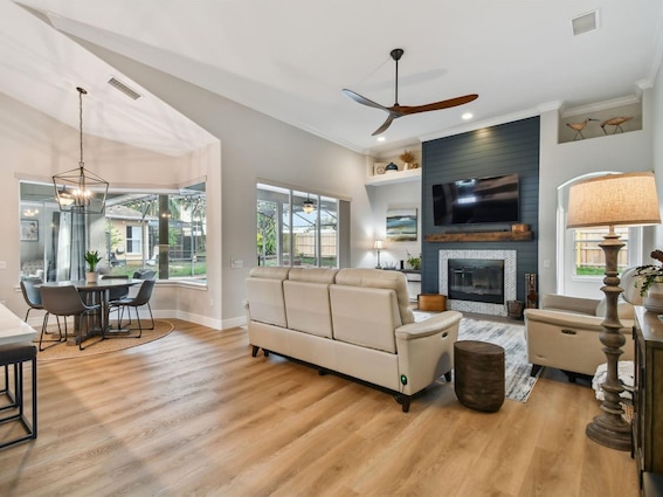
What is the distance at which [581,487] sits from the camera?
1878mm

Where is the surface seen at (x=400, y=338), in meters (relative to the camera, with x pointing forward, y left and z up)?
(2.67, -0.53, -0.70)

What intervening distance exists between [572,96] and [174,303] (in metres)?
7.56

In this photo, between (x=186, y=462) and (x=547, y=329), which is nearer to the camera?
(x=186, y=462)

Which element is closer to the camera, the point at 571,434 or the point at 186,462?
the point at 186,462

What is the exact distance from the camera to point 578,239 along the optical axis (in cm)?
587

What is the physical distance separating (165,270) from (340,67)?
15.6 feet

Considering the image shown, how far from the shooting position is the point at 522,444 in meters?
2.27

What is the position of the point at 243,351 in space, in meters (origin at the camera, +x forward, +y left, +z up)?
(4.18, 1.09, -1.28)

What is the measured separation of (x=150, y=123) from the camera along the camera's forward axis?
17.0 feet

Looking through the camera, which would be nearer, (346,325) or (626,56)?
(346,325)

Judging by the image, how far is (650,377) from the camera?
4.66 feet

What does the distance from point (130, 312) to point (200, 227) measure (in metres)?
1.93

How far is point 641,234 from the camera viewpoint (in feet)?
17.0

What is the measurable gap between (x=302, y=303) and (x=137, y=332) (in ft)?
10.6

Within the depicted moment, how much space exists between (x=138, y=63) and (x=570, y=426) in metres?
5.96

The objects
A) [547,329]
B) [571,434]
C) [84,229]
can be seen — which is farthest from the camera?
[84,229]

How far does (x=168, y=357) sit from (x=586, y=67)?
6527 mm

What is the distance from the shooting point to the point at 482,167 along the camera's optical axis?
6.68 m

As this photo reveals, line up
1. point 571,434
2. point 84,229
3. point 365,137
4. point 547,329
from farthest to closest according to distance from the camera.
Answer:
point 365,137 > point 84,229 > point 547,329 > point 571,434

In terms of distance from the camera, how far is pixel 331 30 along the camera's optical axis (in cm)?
375

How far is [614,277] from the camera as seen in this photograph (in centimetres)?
244

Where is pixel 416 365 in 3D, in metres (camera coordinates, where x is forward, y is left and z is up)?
(2.73, -0.67, -0.93)
